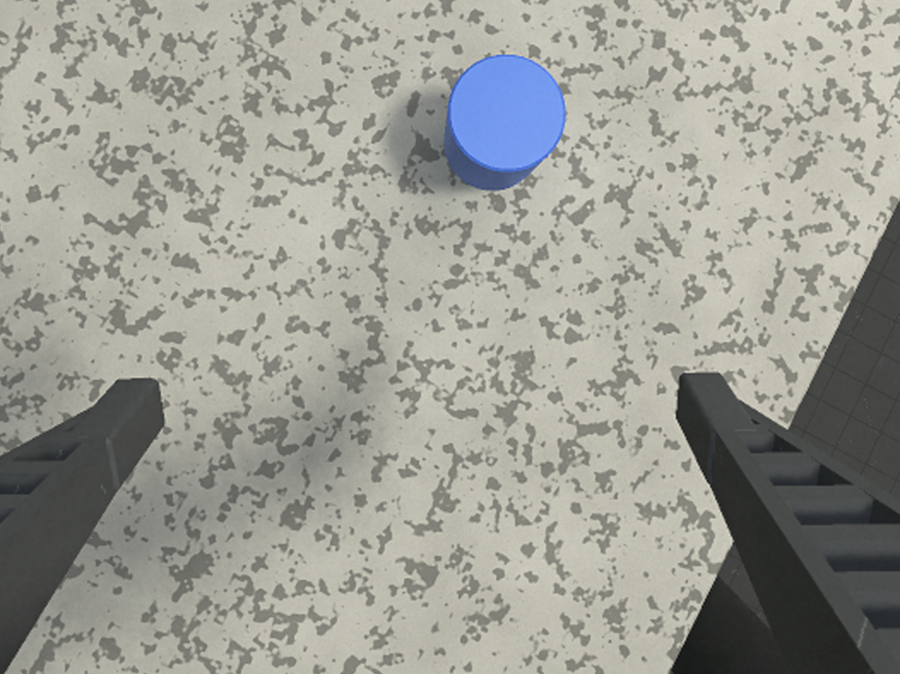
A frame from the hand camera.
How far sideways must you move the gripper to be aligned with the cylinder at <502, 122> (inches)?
0.8 inches right or so.
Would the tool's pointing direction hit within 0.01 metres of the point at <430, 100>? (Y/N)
N
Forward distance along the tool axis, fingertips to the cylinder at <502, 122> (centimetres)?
The cylinder at <502, 122> is 12.1 centimetres ahead.
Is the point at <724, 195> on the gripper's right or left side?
Right, no doubt.
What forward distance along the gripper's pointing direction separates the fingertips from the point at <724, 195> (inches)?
6.9 inches or so.
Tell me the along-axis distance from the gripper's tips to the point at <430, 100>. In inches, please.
About 7.1 inches.
